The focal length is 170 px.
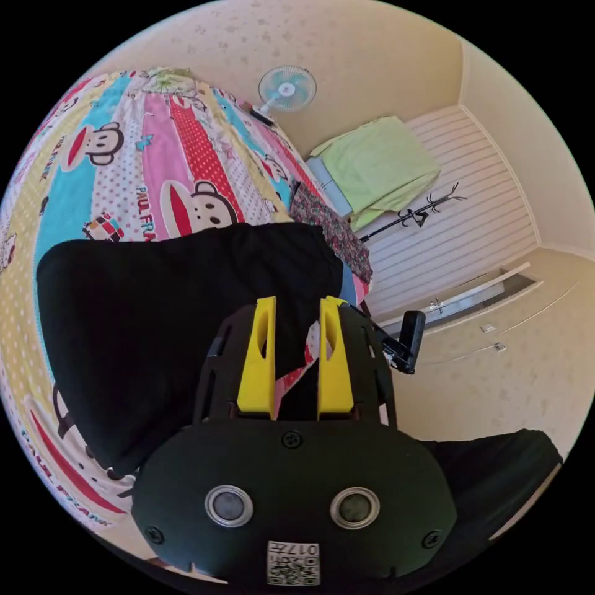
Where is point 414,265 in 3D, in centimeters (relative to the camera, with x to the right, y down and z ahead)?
(135.2, -45.6, 179.2)

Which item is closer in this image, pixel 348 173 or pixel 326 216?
pixel 326 216

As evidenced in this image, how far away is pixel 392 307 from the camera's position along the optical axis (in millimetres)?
2110

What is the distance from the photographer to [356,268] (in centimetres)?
75.0

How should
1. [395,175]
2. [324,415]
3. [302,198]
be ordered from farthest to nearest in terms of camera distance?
[395,175] > [302,198] > [324,415]

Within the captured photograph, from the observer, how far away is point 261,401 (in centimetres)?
6.3

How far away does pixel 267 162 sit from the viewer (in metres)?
0.55

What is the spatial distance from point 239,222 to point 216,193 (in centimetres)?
8.9

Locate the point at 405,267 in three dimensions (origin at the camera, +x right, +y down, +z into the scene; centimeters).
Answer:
(125.6, -43.9, 185.7)

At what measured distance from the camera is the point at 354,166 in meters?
1.40

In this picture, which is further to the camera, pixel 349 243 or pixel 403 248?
pixel 403 248

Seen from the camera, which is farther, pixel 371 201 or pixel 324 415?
pixel 371 201

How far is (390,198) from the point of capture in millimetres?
1447

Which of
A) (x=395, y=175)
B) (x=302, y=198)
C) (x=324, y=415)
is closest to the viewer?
(x=324, y=415)

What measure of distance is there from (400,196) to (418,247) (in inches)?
24.38

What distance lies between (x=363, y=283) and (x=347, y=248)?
0.606 feet

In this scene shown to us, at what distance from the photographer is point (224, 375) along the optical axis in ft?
0.23

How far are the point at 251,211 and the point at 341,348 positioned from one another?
0.43 m

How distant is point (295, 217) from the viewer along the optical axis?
1.772 feet

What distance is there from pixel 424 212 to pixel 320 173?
119.9 centimetres

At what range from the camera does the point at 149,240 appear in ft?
0.63

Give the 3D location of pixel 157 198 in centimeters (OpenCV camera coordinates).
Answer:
(-25.4, -18.9, 21.4)

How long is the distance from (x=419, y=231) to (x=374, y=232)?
0.54m
